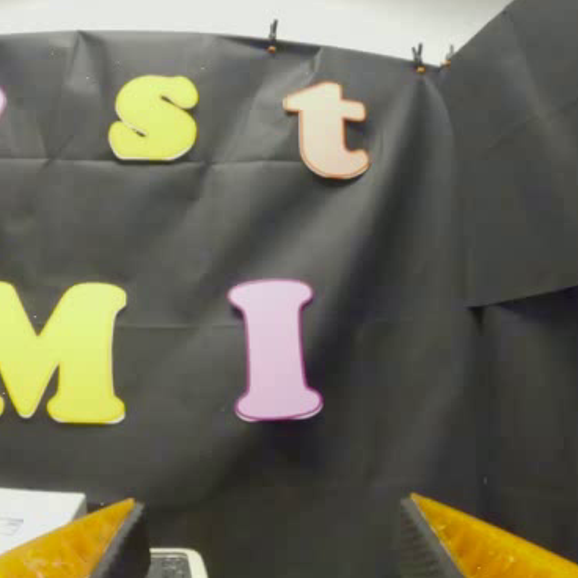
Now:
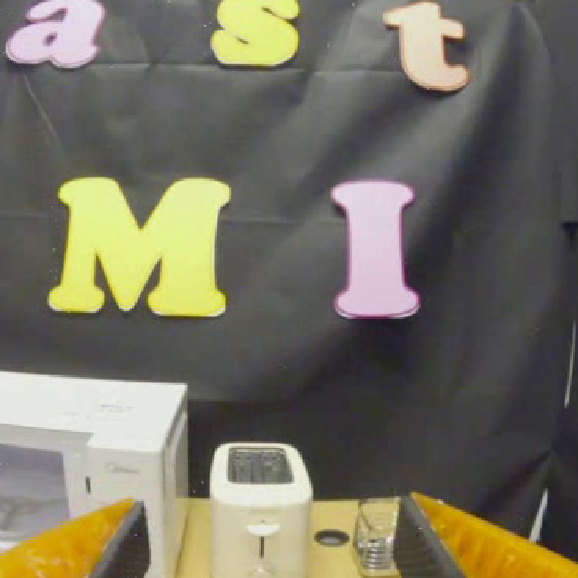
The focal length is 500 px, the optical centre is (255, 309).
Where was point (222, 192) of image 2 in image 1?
[118, 296]
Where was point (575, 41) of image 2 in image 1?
[478, 114]
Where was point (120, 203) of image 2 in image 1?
[16, 308]
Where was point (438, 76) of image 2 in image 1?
[338, 163]
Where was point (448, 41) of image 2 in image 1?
[349, 124]
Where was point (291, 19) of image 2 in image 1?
[189, 108]
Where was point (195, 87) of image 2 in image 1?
[92, 184]
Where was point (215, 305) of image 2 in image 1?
[114, 412]
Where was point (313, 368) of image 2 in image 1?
[215, 471]
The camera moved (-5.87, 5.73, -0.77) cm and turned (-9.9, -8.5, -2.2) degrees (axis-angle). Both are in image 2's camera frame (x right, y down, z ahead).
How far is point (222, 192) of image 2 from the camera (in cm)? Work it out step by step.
In image 1: (118, 296)
Lens distortion: too large to triangulate
Estimated depth ~ 97.3 cm
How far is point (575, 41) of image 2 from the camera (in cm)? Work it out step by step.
In image 1: (478, 114)
Lens distortion: too large to triangulate
Estimated depth ~ 79.9 cm
